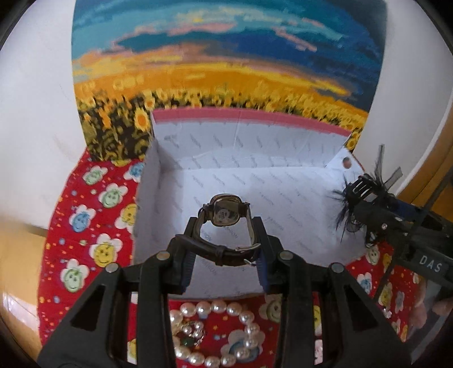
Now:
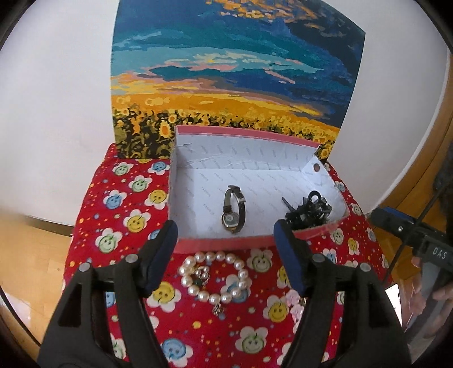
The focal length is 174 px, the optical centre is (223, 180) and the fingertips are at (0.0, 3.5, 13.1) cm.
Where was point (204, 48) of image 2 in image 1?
[187, 5]
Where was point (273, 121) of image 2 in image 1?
[291, 101]
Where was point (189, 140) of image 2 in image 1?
[172, 130]
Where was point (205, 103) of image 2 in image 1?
[193, 77]
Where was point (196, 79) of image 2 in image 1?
[178, 46]
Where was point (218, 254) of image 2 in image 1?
[215, 304]
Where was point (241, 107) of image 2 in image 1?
[245, 81]
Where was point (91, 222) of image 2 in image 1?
[57, 249]
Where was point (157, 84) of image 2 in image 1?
[126, 59]
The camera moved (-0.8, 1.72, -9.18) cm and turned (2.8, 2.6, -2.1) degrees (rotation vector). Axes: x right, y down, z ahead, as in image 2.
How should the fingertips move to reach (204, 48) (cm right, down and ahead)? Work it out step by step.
Same point in image 1: (187, 5)
Lens distortion: too large to triangulate
Estimated depth ≈ 21.2 cm
Right of the camera ≈ -3.1 cm
Down from the camera ≈ -20.6 cm
Offset = (right, down, depth) - fingertips = (-3.1, -20.6, 21.2) - (0.0, 3.5, 13.1) = (-3.1, -24.1, 8.1) cm
Between the fingers? no
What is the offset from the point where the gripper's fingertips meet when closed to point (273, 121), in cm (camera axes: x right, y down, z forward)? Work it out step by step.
Same point in image 1: (291, 101)
Lens distortion: too large to triangulate
Estimated depth ≈ 31.4 cm
Right of the camera ≈ 9.6 cm
Down from the camera ≈ -11.5 cm
Offset = (right, down, depth) - fingertips = (9.6, -11.5, 31.4) - (0.0, 3.5, 13.1) = (9.6, -15.0, 18.3) cm
Between the fingers? no
